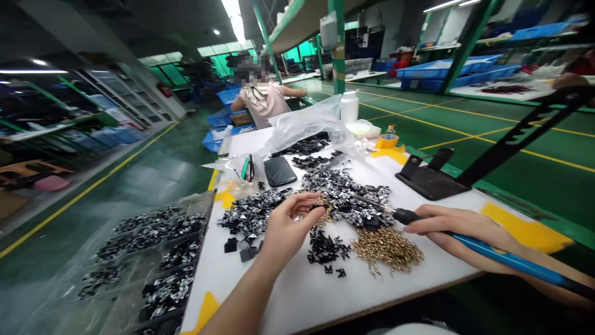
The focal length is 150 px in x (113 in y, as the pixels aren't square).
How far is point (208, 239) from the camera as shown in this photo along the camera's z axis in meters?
0.319

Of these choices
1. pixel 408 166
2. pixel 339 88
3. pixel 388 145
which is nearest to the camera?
pixel 408 166

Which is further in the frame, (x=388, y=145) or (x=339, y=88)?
(x=339, y=88)

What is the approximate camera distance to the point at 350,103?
0.552 metres

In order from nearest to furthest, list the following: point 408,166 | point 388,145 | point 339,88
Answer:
point 408,166
point 388,145
point 339,88

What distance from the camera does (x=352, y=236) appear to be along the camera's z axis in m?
0.271

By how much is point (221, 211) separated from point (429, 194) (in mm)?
482

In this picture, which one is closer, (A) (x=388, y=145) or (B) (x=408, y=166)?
(B) (x=408, y=166)

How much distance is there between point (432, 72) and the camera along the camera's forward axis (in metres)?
0.869

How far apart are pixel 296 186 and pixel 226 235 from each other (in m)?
0.205

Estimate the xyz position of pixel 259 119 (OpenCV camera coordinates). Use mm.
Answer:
(-380, -545, 1268)

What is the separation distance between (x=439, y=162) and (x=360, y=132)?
0.272 meters

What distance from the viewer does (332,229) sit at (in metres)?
0.287

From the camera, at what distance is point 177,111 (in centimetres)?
423.0

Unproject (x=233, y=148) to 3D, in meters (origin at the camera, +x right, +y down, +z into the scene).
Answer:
(-0.324, -0.113, 0.685)

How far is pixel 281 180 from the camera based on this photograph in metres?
0.512

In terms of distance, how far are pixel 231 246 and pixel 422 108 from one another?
1049 mm

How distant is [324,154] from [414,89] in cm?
104.8

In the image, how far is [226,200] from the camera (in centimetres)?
40.6

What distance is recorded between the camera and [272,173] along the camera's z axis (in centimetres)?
56.4

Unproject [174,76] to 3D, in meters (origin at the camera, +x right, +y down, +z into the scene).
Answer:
(-6.108, -5.662, 6.969)

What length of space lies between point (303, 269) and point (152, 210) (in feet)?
2.268
